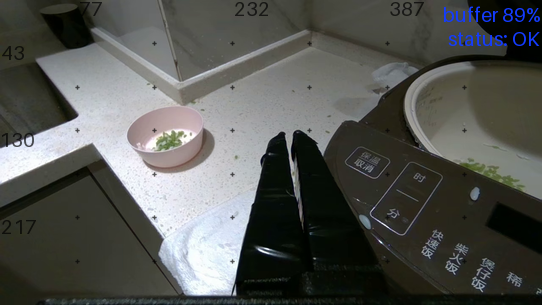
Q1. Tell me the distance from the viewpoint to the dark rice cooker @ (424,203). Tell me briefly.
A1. Depth: 142 millimeters.

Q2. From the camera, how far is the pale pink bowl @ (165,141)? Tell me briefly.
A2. 464 millimeters, roughly.

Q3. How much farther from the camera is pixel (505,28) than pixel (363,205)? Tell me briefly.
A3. 139 millimeters.

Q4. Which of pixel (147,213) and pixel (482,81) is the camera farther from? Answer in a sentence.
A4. Pixel (147,213) is the more distant one.

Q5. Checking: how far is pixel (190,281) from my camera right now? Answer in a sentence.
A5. Pixel (190,281) sits about 304 millimeters away.

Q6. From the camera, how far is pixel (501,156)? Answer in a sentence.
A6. I'd say 330 millimeters.

